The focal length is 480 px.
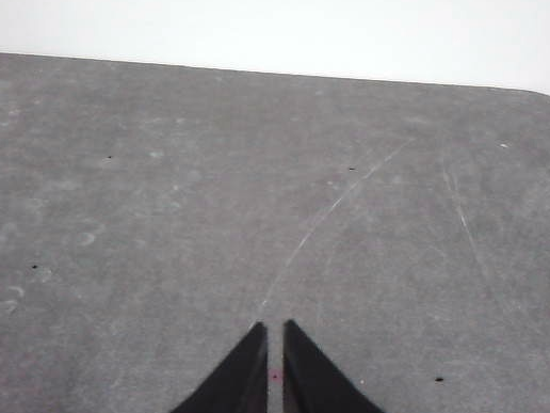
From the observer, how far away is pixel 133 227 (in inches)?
13.97

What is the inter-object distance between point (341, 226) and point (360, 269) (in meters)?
0.053

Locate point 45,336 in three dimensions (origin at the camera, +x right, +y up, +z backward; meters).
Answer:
(-0.126, -0.071, -0.262)

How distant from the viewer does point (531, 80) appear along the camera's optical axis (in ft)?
2.385

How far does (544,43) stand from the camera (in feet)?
2.276

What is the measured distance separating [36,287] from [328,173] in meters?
0.272

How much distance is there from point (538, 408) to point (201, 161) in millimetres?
328

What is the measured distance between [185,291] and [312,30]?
48.8cm

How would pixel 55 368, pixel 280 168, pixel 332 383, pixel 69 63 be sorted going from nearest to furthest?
1. pixel 332 383
2. pixel 55 368
3. pixel 280 168
4. pixel 69 63

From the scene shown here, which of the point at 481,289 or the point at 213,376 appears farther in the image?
the point at 481,289

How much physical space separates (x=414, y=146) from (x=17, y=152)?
398 millimetres

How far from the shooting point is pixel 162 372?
0.250m

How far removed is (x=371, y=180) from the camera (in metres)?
0.457

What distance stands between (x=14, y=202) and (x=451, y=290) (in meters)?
0.328

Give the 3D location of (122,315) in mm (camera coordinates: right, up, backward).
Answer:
(-90, -64, -281)

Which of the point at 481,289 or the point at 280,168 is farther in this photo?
the point at 280,168

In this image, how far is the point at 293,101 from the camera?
62.5 cm

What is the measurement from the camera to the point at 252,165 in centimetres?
45.8

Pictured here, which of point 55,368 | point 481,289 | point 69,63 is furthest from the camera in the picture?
point 69,63

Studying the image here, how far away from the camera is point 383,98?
2.203ft

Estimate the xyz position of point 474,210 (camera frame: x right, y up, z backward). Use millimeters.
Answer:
(177, -4, -428)

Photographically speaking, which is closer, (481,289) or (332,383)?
(332,383)

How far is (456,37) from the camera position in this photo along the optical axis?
0.687m
